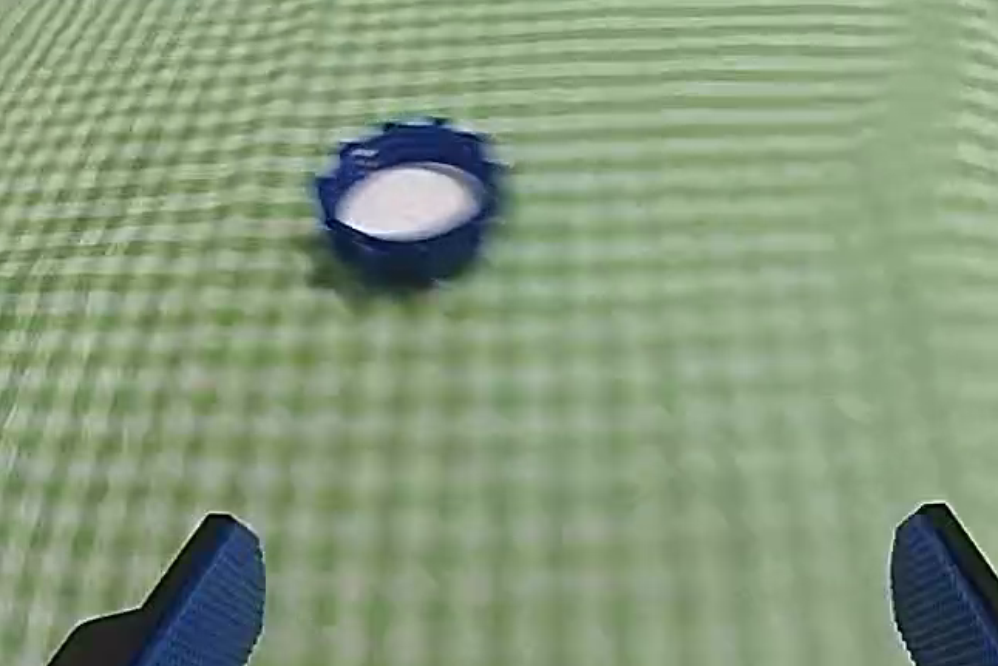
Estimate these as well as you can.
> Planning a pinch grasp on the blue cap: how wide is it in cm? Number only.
5.1
